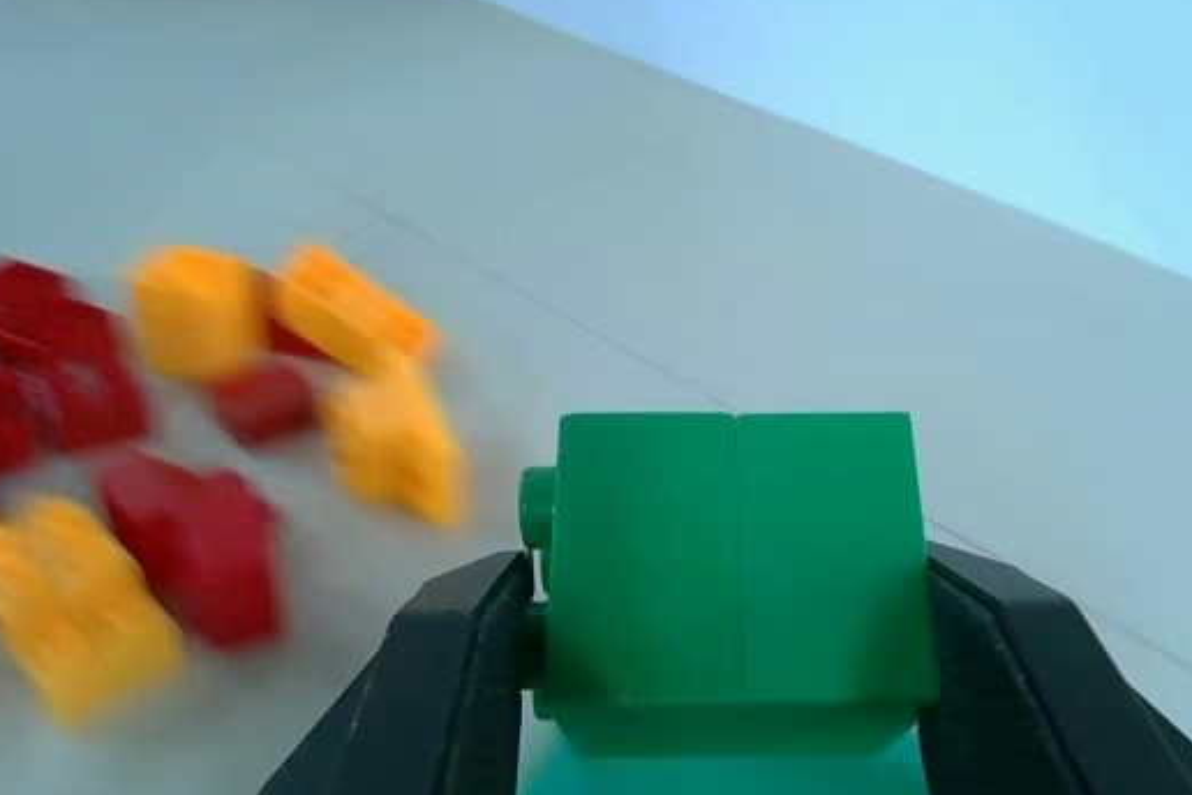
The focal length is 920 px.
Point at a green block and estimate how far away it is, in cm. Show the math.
Pixel: (735, 560)
Edge pixels: (546, 583), (925, 583)
Span in pixels = 925 - 546 = 379 px
Physical span: about 3.8 cm
Depth = focal length * physical span / span in pixels = 920 * 3.8 / 379 = 9.2 cm
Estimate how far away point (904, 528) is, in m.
0.093
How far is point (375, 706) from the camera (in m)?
0.067
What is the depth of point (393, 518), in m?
0.279
